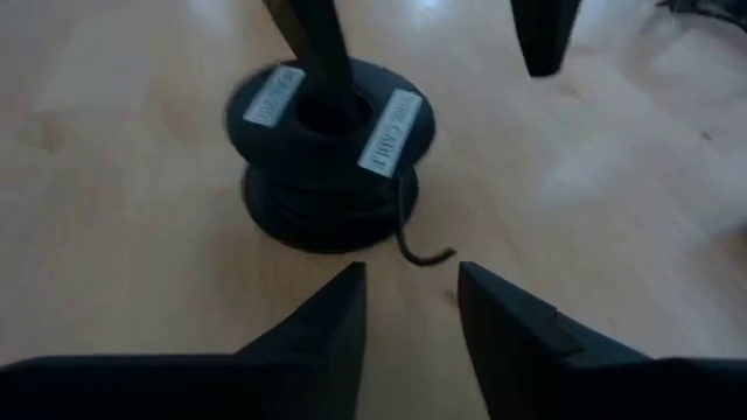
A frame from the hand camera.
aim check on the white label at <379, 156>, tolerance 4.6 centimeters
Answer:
Yes
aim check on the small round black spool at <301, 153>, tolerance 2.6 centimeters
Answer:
No
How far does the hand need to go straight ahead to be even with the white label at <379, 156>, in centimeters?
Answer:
About 1.6 centimeters
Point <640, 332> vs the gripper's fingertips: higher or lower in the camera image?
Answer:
Lower
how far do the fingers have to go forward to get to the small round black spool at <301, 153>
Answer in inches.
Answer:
About 0.5 inches
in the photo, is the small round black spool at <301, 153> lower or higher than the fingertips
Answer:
Higher
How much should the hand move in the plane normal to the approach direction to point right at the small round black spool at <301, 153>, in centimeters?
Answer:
Left by 3.3 centimeters, up by 3.3 centimeters
